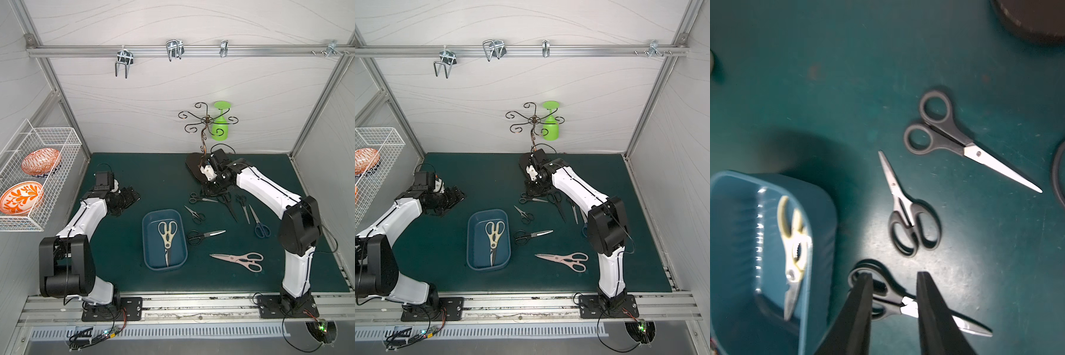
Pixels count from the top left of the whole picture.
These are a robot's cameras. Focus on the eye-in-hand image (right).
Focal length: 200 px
How far away along the pointing direction is the storage box at (734, 246) from the gripper fingertips?
1: 83mm 2: 147mm
2
Please say if the storage box at (734, 246) is on the left or right of the tool.
1: left 2: right
1
